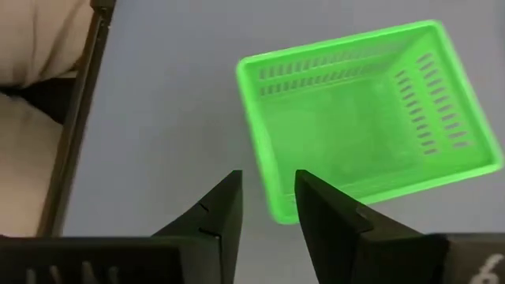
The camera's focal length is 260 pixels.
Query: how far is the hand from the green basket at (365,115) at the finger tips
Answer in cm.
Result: 15.2
